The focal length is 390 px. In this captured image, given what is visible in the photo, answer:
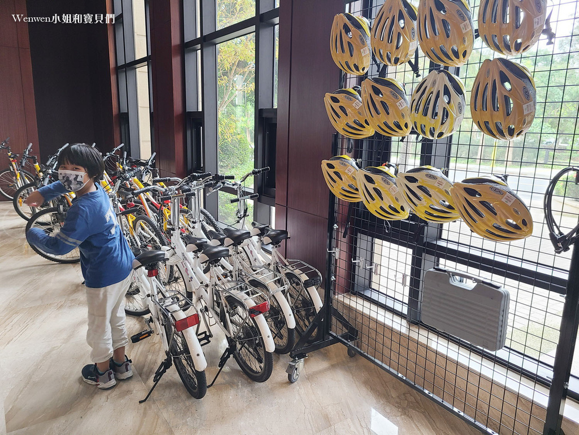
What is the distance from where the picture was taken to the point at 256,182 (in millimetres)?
3705

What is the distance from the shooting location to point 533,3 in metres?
1.25

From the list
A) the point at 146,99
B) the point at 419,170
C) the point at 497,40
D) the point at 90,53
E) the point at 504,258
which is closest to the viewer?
the point at 497,40

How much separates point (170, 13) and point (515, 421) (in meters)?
4.93

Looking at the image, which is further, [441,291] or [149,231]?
[149,231]

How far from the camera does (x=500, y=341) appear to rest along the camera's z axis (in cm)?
163

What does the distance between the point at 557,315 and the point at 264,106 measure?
2770 mm

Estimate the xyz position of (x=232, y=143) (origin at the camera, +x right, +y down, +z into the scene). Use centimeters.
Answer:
(-63, -82, 433)

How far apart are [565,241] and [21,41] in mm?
8679

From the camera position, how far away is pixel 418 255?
7.63ft

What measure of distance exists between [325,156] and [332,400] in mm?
1530

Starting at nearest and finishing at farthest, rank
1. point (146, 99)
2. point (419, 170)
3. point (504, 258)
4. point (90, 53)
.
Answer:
point (419, 170) < point (504, 258) < point (146, 99) < point (90, 53)

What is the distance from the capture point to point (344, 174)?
205 centimetres

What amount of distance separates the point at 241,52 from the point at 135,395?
131 inches

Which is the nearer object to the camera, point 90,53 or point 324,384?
point 324,384

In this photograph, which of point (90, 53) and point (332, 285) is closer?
point (332, 285)

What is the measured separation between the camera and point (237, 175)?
14.1 feet

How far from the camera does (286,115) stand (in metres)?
3.06

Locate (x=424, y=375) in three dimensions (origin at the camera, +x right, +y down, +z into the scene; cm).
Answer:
(74, 87, 216)

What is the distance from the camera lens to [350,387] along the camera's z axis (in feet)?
7.30

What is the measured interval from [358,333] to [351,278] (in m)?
0.40

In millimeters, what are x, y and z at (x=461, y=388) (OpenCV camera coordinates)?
(885, 879, 2031)

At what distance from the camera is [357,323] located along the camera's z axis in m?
2.56
